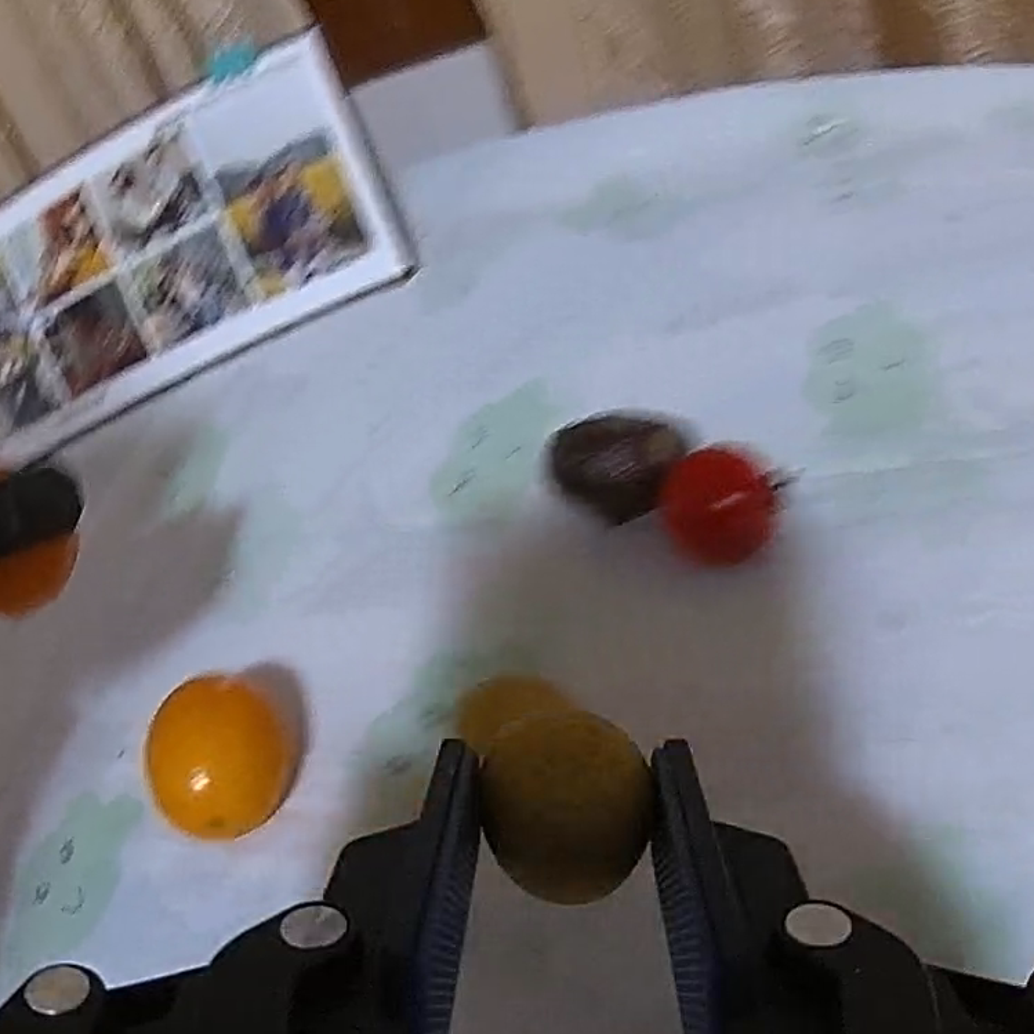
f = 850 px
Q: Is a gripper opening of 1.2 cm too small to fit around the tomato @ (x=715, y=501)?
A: yep
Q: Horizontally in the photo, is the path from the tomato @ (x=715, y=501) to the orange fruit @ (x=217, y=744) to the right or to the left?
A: left
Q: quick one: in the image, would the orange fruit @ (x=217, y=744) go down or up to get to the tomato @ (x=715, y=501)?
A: up
